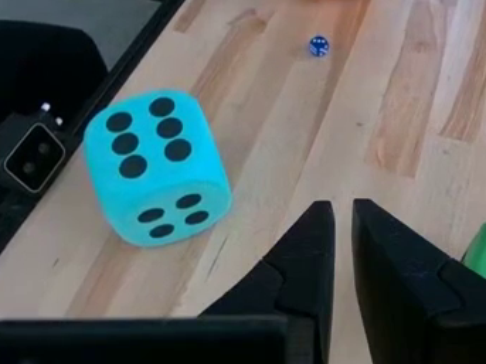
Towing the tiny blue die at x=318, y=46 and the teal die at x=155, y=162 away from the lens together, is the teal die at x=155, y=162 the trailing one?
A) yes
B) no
A)

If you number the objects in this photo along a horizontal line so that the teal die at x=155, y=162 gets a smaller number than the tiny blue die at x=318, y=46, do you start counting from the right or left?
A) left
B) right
A)

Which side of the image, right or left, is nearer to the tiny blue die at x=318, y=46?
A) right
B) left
A)

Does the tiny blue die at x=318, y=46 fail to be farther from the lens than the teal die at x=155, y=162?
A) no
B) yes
A)

